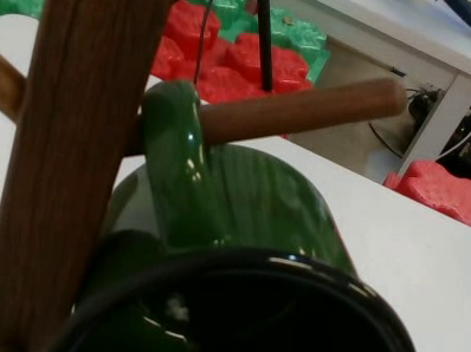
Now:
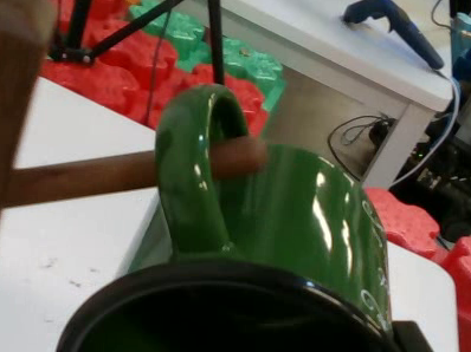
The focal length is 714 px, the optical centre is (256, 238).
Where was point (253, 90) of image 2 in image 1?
[298, 60]
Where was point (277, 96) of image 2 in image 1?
[321, 66]
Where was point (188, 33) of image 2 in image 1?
[230, 2]
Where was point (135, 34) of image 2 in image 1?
[179, 4]
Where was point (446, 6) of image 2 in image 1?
out of view
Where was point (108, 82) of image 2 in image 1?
hidden
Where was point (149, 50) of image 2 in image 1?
[193, 19]
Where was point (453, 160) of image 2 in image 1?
out of view
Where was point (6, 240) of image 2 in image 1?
hidden
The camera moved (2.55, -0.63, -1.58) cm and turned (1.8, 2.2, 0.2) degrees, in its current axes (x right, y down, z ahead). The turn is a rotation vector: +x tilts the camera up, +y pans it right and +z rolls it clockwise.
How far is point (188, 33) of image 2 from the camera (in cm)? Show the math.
In image 1: (230, 2)
Lens distortion: small
With the camera's turn undone = (230, 2) rotated by (-1.8, -2.2, -0.2) degrees = (202, 26)
Parallax in x = 202 − 188 = 14 px
Pixels from centre = 202 − 256 = -54 px
Depth = (focal length × move right − pixels from centre × move ahead) / parallax = (714 × 2.55 − (-54) × (-1.58)) / 14 = (1820.7 − 85.32) / 14 = 1735.38 / 14 = 124.0 cm
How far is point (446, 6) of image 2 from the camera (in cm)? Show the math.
In image 1: out of view, so can't triangulate
Estimated depth ≈ 187.6 cm
